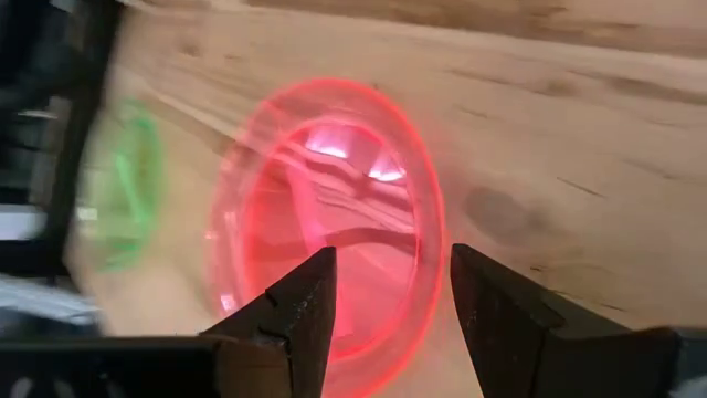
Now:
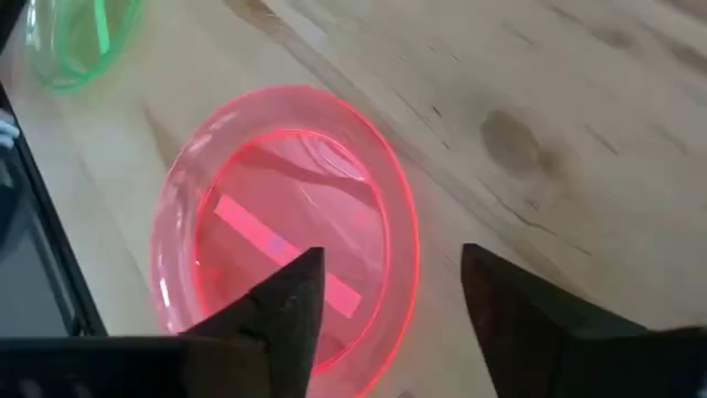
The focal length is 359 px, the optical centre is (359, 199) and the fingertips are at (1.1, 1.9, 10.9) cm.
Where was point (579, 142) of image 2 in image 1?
[559, 193]
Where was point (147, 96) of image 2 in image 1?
[180, 248]
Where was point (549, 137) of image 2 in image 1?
[530, 197]
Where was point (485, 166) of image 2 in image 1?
[484, 242]
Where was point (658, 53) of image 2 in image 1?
[598, 90]
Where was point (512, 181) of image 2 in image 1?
[510, 249]
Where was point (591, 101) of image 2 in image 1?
[555, 151]
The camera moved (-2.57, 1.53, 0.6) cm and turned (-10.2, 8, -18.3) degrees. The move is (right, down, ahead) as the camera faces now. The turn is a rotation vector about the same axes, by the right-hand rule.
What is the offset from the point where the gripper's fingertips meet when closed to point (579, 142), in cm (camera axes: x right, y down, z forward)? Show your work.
Same point in image 1: (559, 193)
Lens distortion: small
With the camera's turn undone = (559, 193) rotated by (10.2, -8, 18.3) degrees = (501, 184)
Shift in x = 501 - 579 = -78 px
Pixels from centre = 501 - 359 = 142 px
Depth = (focal length * move right - pixels from centre * move ahead) / shift = (359 * (-2.57) - 142 * 0.6) / (-78) = (-922.63 - 85.2) / (-78) = -1007.83 / (-78) = 12.9 cm
Right of the camera = (x - centre x) * depth / focal length = (579 - 359) * 12.9 / 359 = 7.9 cm
Down from the camera = (y - centre y) * depth / focal length = (142 - 199) * 12.9 / 359 = -2.0 cm
Offset = (right, down, depth) - fingertips = (7.9, -2.0, 12.9) - (1.1, 1.9, 10.9) = (6.8, -3.9, 2.0) cm
Is that point where the fingertips would close? no
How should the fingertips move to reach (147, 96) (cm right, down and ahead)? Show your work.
Same point in image 1: (180, 248)
Lens distortion: small
With the camera's turn undone = (180, 248) rotated by (10.2, -8, 18.3) degrees = (115, 114)
Shift in x = 115 - 147 = -32 px
Pixels from centre = 115 - 359 = -244 px
Depth = (focal length * move right - pixels from centre * move ahead) / shift = (359 * (-2.57) - (-244) * 0.6) / (-32) = (-922.63 - (-146.4)) / (-32) = -776.23 / (-32) = 24.3 cm
Right of the camera: about -14.6 cm
Down from the camera: about -7.1 cm
Offset = (right, down, depth) - fingertips = (-14.6, -7.1, 24.3) - (1.1, 1.9, 10.9) = (-15.7, -9.0, 13.4) cm
Is that point where the fingertips would close? no
